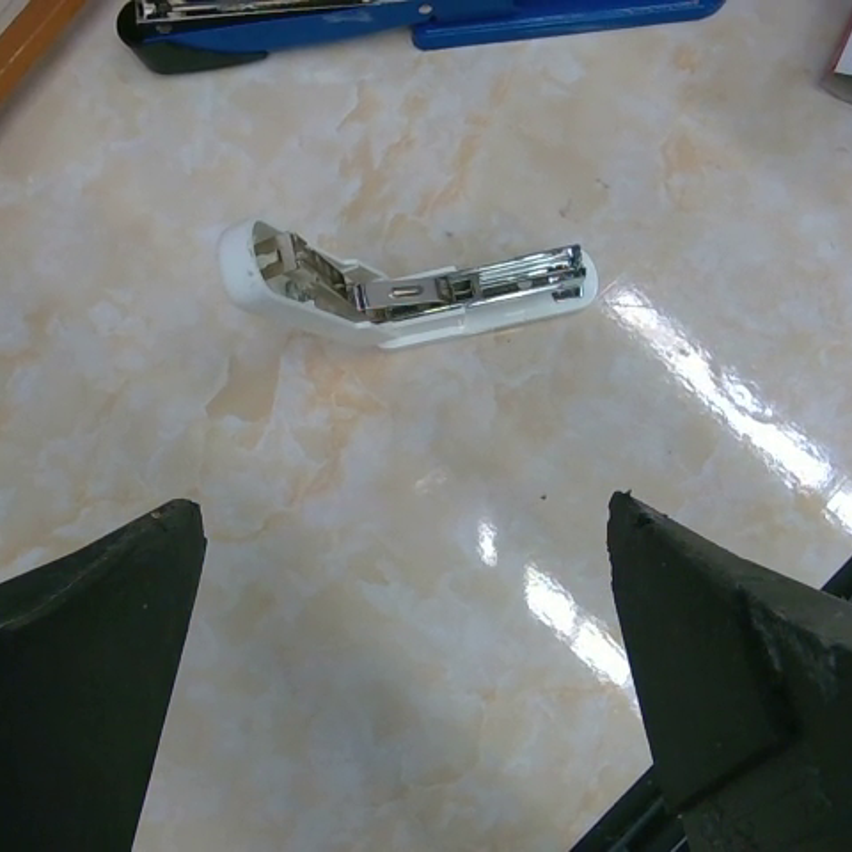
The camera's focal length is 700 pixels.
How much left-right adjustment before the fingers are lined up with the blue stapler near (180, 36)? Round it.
10 cm to the left
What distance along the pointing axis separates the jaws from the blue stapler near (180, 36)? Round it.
26 cm
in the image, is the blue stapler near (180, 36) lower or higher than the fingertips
higher
